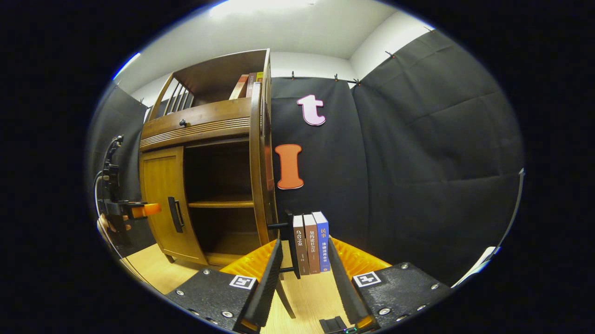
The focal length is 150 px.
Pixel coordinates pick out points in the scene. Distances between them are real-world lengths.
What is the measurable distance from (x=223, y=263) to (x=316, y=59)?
9.719 feet

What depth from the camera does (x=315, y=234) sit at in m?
0.50

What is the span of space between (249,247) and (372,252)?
902mm

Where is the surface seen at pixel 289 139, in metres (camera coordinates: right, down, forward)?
(-0.062, -0.242, 1.017)

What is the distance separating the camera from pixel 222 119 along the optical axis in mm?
428

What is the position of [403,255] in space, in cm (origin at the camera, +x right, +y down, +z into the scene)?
(65.8, 61.1, 61.1)

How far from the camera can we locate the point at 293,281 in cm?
45.1

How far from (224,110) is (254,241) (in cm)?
73.3

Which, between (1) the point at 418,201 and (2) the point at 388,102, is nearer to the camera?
(1) the point at 418,201

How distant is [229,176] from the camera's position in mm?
822

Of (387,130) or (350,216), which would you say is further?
(350,216)

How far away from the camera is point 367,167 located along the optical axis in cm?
104.6

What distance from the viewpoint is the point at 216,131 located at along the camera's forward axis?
41.9 centimetres

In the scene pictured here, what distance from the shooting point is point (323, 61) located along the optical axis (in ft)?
5.98

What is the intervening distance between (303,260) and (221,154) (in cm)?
73.1

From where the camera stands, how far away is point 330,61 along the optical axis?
1.84 m

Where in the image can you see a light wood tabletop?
[153, 273]

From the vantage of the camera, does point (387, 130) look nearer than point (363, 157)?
Yes
